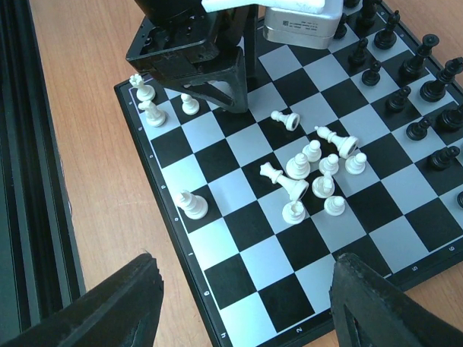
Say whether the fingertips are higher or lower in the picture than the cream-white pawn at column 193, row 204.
In the picture, the fingertips appear lower than the cream-white pawn at column 193, row 204.
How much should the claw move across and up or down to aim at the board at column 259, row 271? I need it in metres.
0.011 metres right and 0.102 metres down in the end effector's frame.
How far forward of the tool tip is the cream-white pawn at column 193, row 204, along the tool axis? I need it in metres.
Roughly 0.122 metres.
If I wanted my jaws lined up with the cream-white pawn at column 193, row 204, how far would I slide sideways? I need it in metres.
Estimate: 0.041 metres left.
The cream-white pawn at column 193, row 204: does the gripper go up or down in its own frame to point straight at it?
In the end effector's frame, the vertical direction toward the cream-white pawn at column 193, row 204 is down.
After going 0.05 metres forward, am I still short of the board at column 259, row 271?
yes
